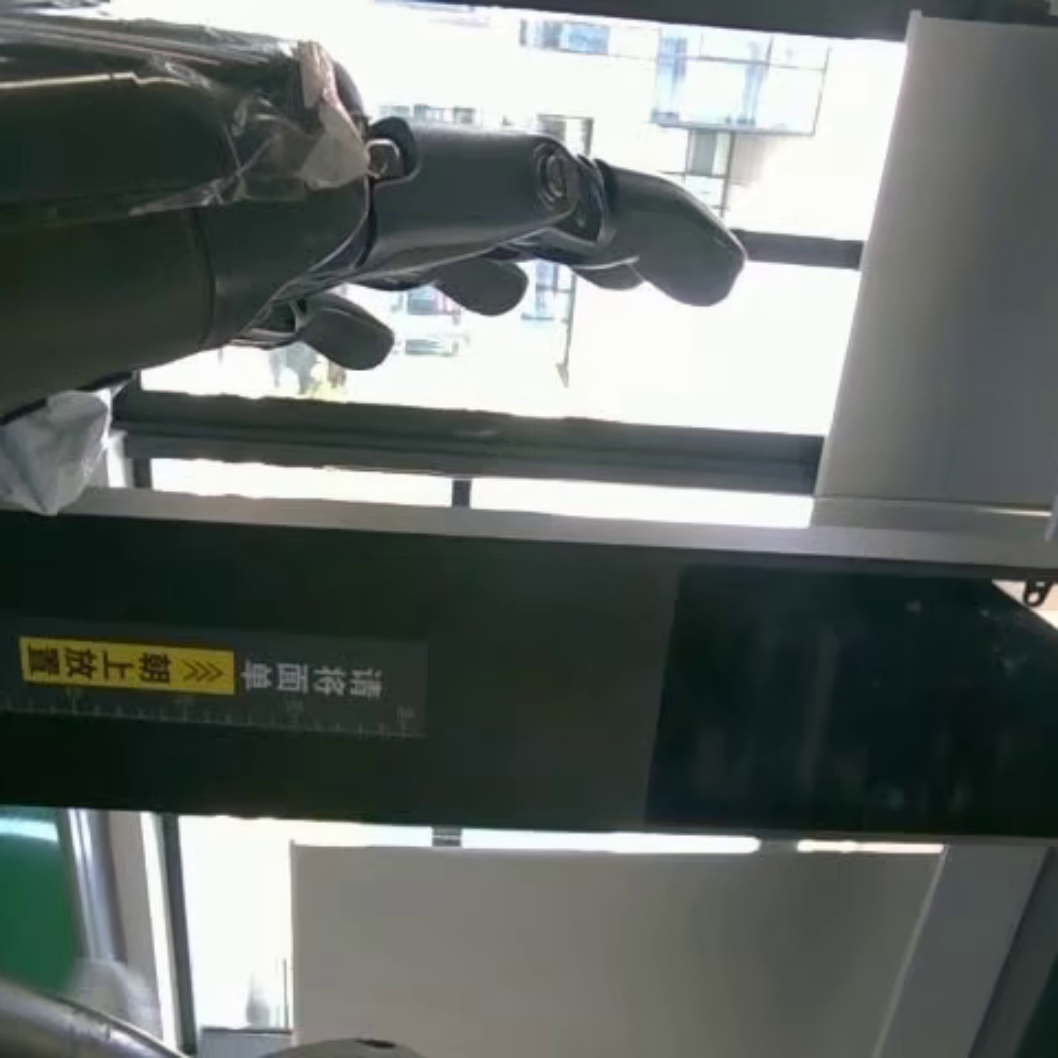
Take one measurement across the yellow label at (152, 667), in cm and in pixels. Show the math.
Actual span ≈ 9.4 cm
Edge pixels: (21, 660), (235, 673)
Span in the image = sqrt((235 - 21)^2 + (673 - 660)^2) = 214 px
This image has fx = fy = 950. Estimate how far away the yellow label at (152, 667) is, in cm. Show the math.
Distance from the camera = focal length * actual span / span in the image = 950 * 9.4 / 214 = 41.7 cm
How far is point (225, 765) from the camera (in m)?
0.436
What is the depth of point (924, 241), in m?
2.378
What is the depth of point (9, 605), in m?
0.407
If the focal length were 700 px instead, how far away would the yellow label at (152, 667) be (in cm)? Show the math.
Distance from the camera = focal length * actual span / span in the image = 700 * 9.4 / 214 = 30.7 cm
